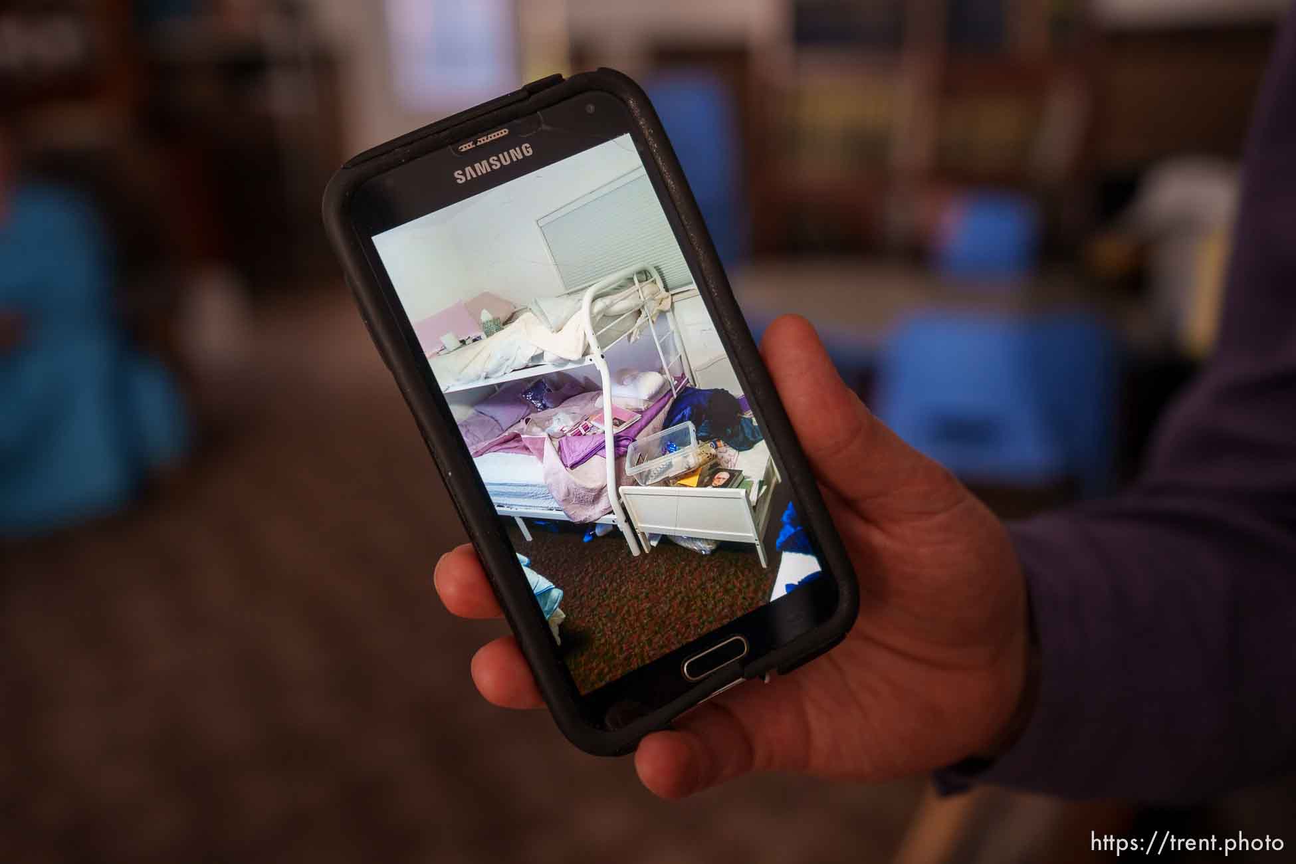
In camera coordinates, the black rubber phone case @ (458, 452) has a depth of 247 millimeters.
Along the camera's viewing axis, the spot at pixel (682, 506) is 259 millimeters out.
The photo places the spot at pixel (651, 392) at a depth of 256 millimeters.
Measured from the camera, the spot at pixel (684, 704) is 254 millimeters away.
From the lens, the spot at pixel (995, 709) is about 280 millimeters away.
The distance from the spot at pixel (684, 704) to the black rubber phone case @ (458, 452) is 78 millimeters.
